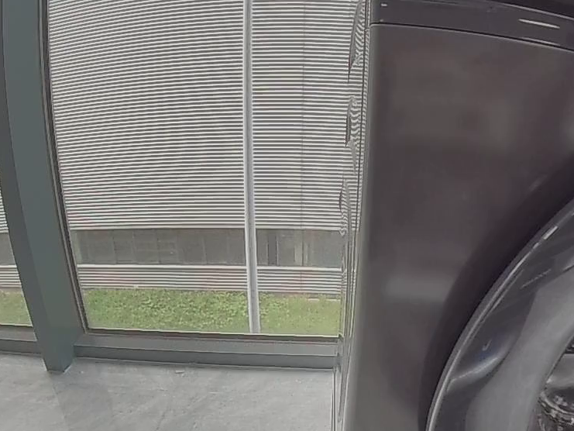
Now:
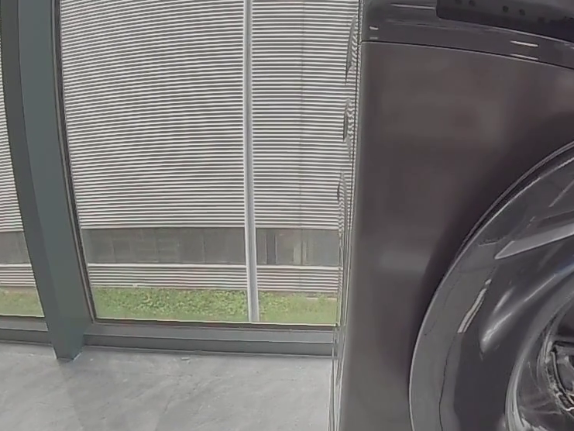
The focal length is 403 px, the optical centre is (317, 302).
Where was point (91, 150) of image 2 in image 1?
[88, 154]
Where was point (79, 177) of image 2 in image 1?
[76, 180]
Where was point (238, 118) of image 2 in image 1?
[238, 118]
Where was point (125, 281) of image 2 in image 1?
[124, 281]
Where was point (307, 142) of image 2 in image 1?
[308, 142]
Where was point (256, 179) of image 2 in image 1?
[255, 181]
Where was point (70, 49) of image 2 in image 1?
[67, 53]
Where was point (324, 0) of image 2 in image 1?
[327, 0]
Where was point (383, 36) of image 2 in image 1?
[395, 17]
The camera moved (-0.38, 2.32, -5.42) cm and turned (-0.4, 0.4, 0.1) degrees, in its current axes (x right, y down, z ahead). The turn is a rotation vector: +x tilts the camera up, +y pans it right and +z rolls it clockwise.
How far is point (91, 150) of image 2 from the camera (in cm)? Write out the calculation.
In image 1: (88, 154)
Lens distortion: too large to triangulate
Estimated depth ≈ 100.1 cm
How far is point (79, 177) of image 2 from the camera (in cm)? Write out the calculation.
In image 1: (76, 180)
Lens distortion: too large to triangulate
Estimated depth ≈ 103.3 cm
